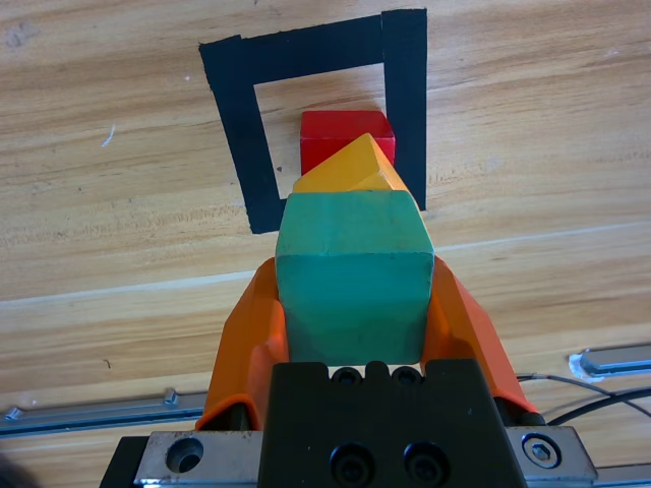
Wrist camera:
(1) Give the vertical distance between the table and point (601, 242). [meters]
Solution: It's 0.000 metres up.
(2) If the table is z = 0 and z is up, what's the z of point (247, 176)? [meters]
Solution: It's 0.000 metres up.
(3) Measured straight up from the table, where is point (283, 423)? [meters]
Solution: It's 0.161 metres up.
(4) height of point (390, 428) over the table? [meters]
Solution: It's 0.163 metres up.
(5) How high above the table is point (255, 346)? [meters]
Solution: Its height is 0.134 metres.
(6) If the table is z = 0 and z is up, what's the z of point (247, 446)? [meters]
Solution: Its height is 0.161 metres.
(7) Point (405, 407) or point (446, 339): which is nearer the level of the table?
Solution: It's point (446, 339).
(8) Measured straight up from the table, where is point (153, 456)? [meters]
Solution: It's 0.162 metres up.
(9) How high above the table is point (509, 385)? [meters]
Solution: It's 0.147 metres up.
